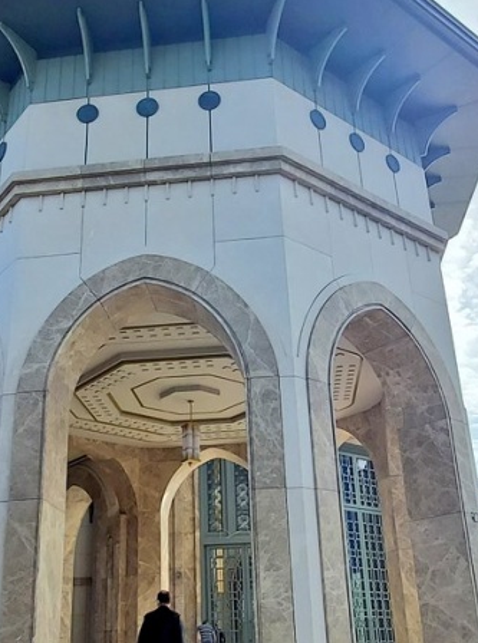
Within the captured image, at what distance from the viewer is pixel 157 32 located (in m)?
8.38

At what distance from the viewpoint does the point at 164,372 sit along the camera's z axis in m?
10.5

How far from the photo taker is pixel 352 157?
865cm

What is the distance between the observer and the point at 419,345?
8354 mm

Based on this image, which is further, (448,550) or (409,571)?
(409,571)

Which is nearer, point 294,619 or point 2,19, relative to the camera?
point 294,619

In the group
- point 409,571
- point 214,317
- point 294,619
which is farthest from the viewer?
point 409,571

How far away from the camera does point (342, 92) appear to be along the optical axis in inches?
354

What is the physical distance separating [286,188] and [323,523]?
3.38 metres

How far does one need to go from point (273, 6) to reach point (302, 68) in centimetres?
77

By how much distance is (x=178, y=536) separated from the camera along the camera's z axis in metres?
16.3

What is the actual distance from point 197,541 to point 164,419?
540 cm

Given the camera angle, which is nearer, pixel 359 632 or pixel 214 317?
pixel 214 317

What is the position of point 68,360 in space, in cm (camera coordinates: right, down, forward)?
(-168, 39, 706)

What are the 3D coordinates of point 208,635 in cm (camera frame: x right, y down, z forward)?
(-61, 627, 1433)

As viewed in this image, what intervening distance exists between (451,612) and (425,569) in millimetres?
489

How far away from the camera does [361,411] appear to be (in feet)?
37.8

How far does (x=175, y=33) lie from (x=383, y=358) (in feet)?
14.3

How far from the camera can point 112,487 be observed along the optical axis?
1218cm

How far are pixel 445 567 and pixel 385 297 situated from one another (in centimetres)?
291

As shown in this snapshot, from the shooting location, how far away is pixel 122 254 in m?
7.33

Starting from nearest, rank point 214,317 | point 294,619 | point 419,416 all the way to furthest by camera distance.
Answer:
point 294,619 < point 214,317 < point 419,416

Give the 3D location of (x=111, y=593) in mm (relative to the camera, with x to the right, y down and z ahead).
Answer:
(-2138, 4553, 11893)
